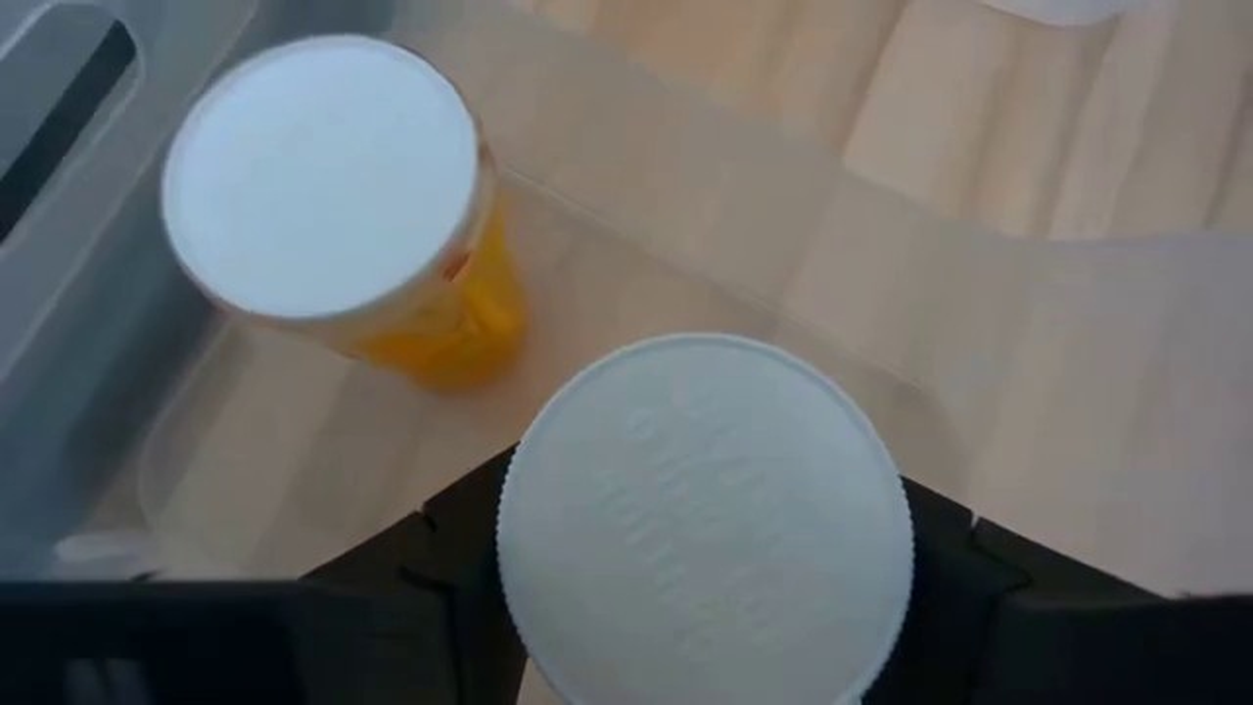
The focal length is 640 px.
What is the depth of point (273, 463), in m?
0.15
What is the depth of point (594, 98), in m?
0.17
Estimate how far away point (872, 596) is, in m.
0.07
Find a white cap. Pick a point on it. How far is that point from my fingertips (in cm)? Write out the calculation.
Where the fingertips would meet: at (689, 469), depth ≈ 11.0 cm
White cap: at (707, 531), depth ≈ 7.3 cm
Forward = object depth − fingertip depth = 7.3 − 11.0 = -3.7 cm
Right of the fingertips ≈ -0.1 cm
Down from the fingertips ≈ 0.1 cm
Straight-line distance = √(forward² + right² + down²) = √((-3.7)² + (-0.1)² + 0.1²) = 3.7 cm
